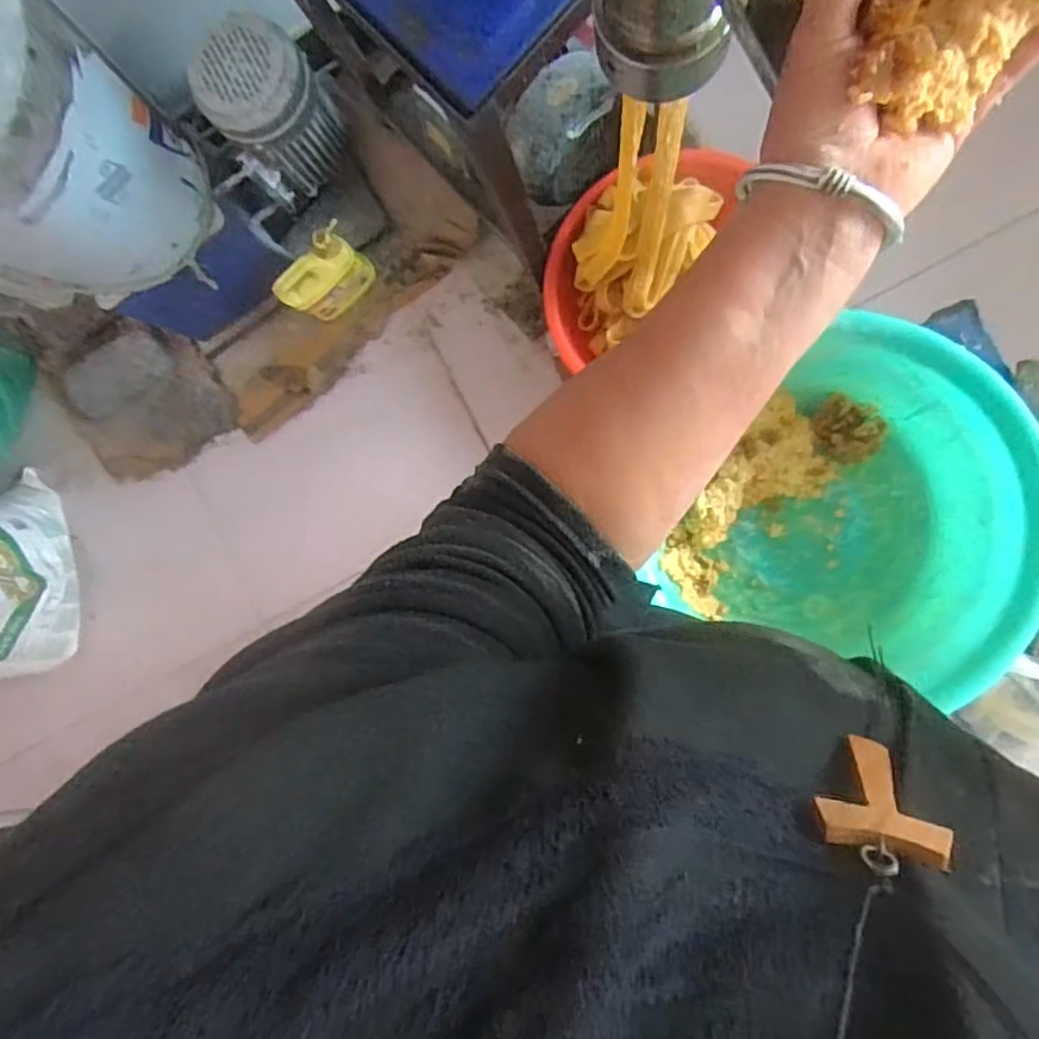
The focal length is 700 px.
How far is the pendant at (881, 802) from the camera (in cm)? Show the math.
Edges: (814, 799), (953, 832)
True size ≈ 3.8 cm
Apparent size = √((953 − 814)² + (832 − 799)²) = 143 px
Depth = focal length × true size / apparent size = 700 × 3.8 / 143 = 18.6 cm
